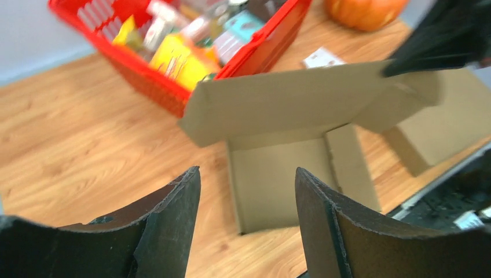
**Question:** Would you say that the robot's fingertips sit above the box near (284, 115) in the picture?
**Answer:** no

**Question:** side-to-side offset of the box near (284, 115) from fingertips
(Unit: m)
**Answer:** 0.055 m right

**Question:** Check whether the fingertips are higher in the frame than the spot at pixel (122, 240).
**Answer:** yes

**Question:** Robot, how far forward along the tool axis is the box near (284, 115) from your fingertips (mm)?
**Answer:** 204 mm

